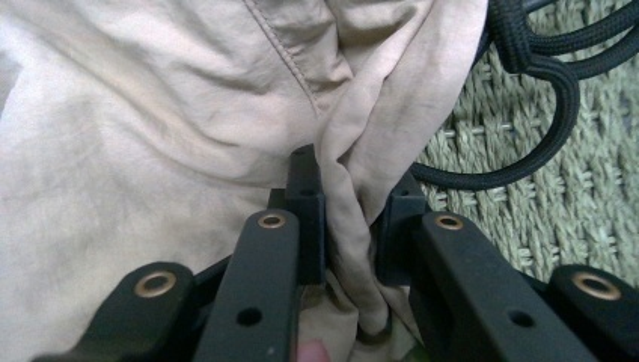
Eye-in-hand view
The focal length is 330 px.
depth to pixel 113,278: 10.6 centimeters.
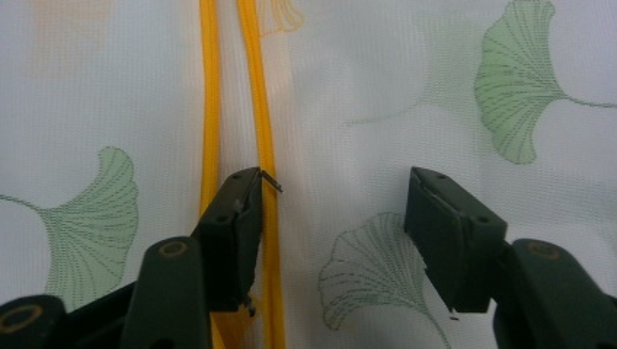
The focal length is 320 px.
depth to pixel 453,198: 7.6 centimeters.
